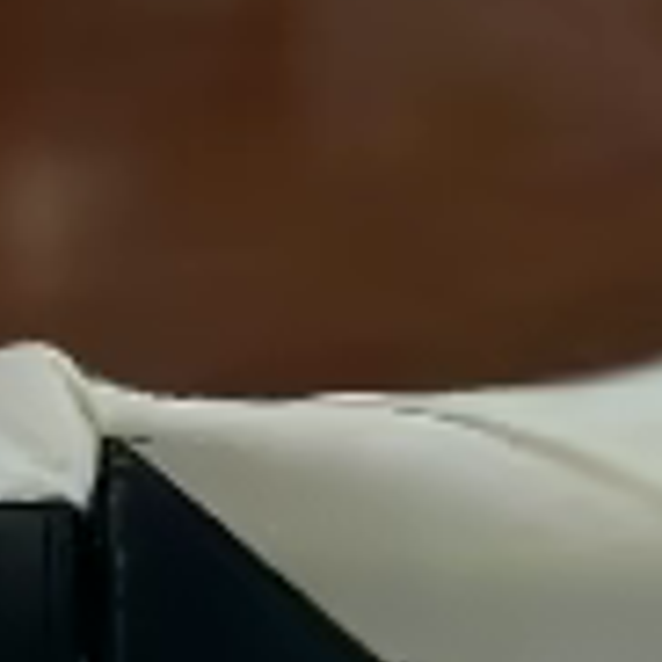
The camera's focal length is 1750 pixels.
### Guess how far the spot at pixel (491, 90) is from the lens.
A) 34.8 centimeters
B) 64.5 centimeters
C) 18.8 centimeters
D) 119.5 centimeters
D

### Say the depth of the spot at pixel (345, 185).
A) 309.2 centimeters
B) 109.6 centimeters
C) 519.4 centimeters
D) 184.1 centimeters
B

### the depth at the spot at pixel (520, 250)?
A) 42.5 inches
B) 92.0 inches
A

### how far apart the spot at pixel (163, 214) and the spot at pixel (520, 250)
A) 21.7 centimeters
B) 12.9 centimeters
A

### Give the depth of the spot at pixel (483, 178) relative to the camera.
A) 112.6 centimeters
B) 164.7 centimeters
A

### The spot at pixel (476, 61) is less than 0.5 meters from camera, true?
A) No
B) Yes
A

